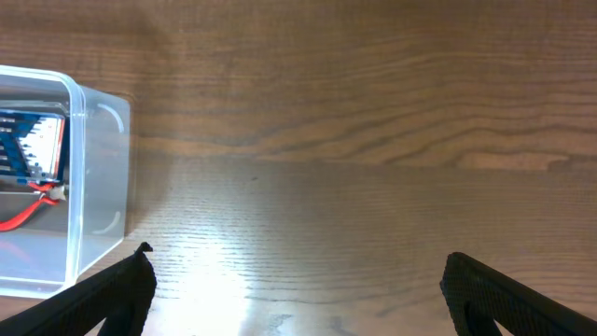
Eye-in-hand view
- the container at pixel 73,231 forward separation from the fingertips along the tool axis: 0.12 meters.
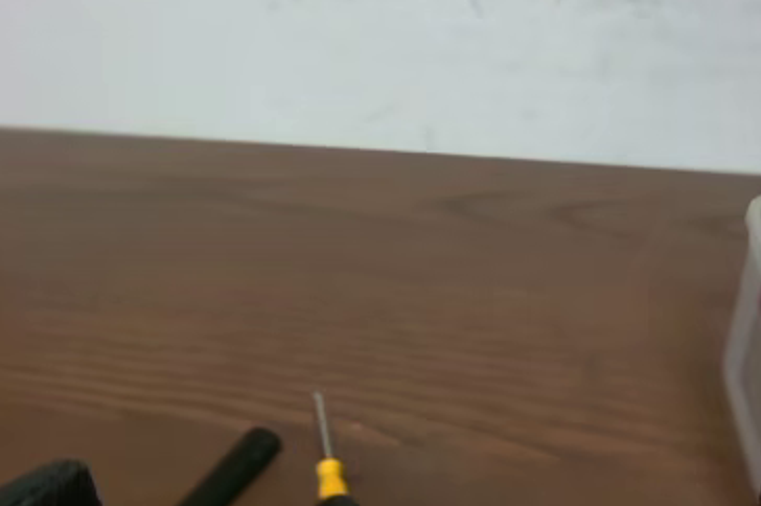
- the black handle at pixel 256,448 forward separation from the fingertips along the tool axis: 0.17 meters.
